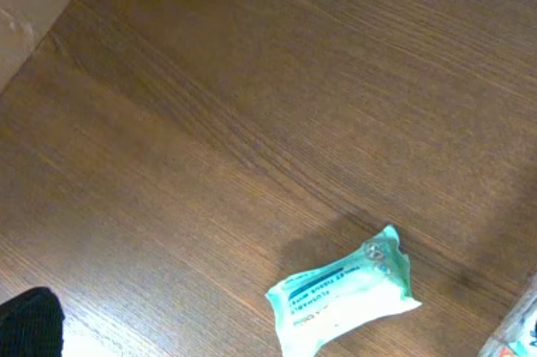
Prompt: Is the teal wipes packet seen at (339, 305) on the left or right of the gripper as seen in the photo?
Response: right

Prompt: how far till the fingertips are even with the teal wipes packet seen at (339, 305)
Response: approximately 188 millimetres

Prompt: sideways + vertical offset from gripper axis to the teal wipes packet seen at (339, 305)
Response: 16 millimetres to the right, 184 millimetres down

